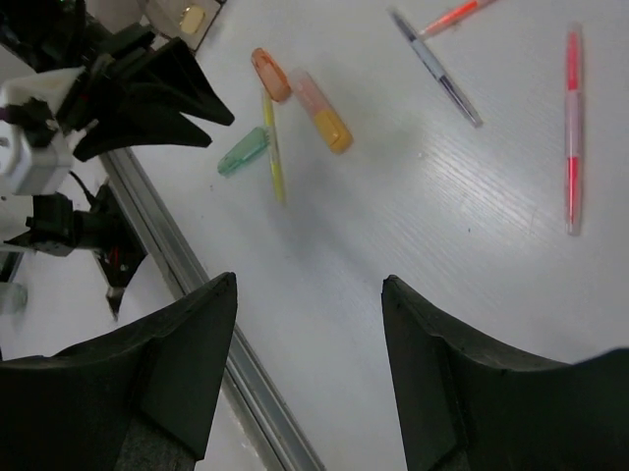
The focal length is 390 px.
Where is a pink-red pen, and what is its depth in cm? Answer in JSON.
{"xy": [573, 128], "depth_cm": 26.9}
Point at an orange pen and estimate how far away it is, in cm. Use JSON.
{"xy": [452, 15], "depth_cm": 33.4}
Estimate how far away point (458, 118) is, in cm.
32.3
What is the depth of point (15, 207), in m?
0.49
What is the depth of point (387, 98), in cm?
36.5
